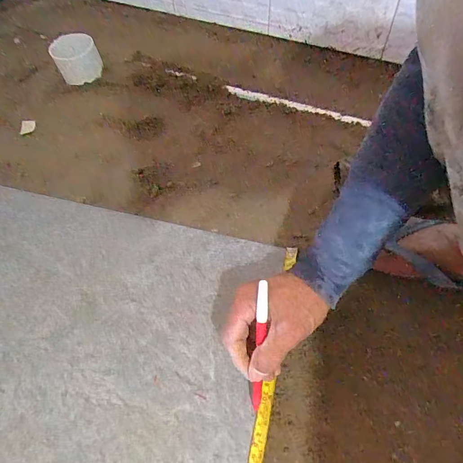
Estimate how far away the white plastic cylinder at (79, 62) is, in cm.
75.5
